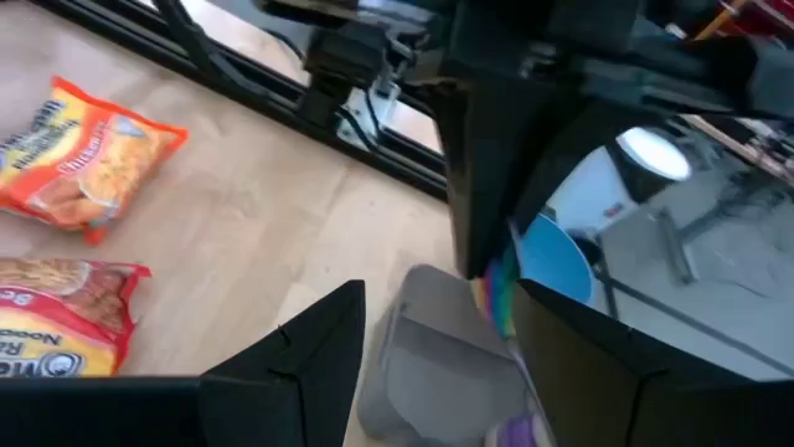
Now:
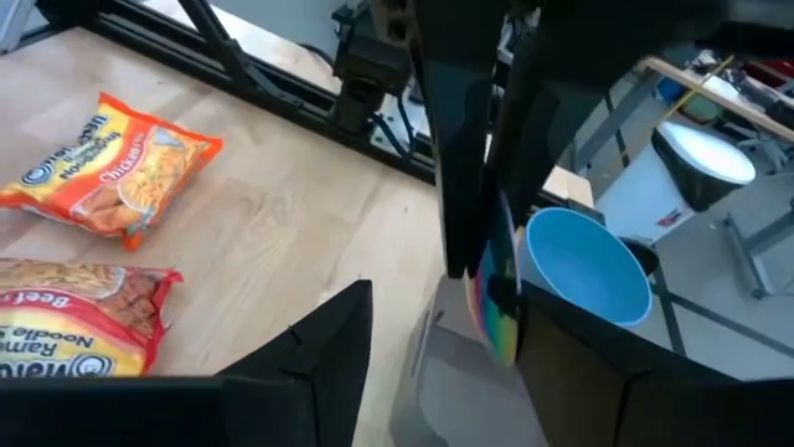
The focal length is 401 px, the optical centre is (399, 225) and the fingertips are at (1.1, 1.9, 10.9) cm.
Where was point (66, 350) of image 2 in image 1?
[33, 349]
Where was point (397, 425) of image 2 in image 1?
[365, 412]
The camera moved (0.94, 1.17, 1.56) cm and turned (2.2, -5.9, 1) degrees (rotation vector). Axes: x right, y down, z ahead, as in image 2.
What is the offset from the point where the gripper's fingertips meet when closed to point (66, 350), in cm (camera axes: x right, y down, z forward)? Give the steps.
Match in image 1: (33, 349)
Lens distortion: small
Without the rotation = (33, 349) rotated by (-2.2, 5.9, -1) degrees = (101, 361)
Parallax in x = 101 − 66 = 35 px
Pixels from centre = 101 − 399 = -298 px
Depth = (focal length × move right − pixels from centre × move ahead) ÷ parallax = (401 × 0.94 − (-298) × 1.56) ÷ 35 = (376.94 − (-464.88)) ÷ 35 = 841.82 ÷ 35 = 24.1 cm
Right of the camera ≈ -20.3 cm
Down from the camera ≈ 7.6 cm
Offset = (right, down, depth) − fingertips = (-20.3, 7.6, 24.1) − (1.1, 1.9, 10.9) = (-21.4, 5.7, 13.2) cm
Between the fingers? no
